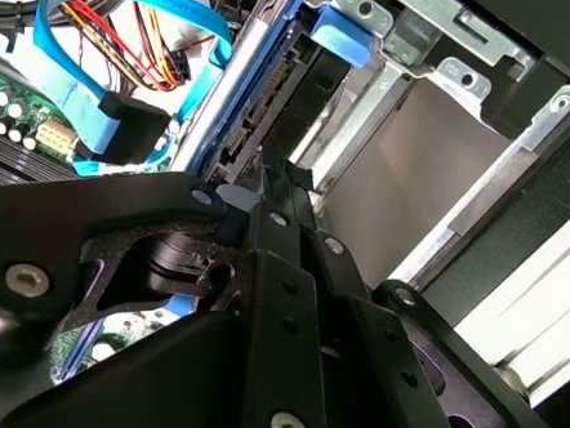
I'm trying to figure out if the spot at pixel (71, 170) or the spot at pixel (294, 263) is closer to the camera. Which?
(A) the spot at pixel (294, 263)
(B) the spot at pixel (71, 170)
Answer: (A) the spot at pixel (294, 263)
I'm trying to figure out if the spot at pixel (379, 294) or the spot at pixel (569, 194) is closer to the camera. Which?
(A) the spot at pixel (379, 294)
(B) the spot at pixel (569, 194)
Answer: (A) the spot at pixel (379, 294)
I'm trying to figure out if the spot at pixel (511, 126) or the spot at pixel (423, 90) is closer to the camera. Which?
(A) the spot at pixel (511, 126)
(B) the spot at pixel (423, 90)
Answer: (A) the spot at pixel (511, 126)
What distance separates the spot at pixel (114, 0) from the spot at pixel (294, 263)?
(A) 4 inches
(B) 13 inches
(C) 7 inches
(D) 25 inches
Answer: (C) 7 inches
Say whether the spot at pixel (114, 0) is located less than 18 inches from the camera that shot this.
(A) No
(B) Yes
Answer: (B) Yes
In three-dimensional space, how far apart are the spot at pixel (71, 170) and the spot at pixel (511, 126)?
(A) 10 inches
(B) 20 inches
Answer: (A) 10 inches
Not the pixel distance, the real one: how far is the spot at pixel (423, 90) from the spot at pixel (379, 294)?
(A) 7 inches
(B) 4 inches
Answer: (A) 7 inches
